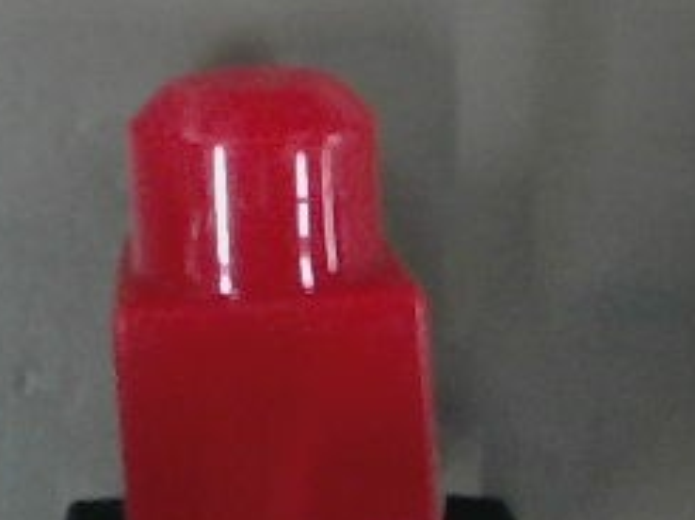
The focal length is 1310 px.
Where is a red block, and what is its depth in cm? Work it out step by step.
Pixel: (269, 315)
Opposite edges: (120, 373), (427, 351)
Apparent size = sqrt((427 - 120)**2 + (373 - 351)**2) = 308 px
Physical size ~ 3.0 cm
Depth = focal length * physical size / apparent size = 1310 * 3.0 / 308 = 12.8 cm
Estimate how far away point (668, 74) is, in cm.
15.6
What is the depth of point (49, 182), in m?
0.157
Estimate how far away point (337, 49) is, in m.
0.155
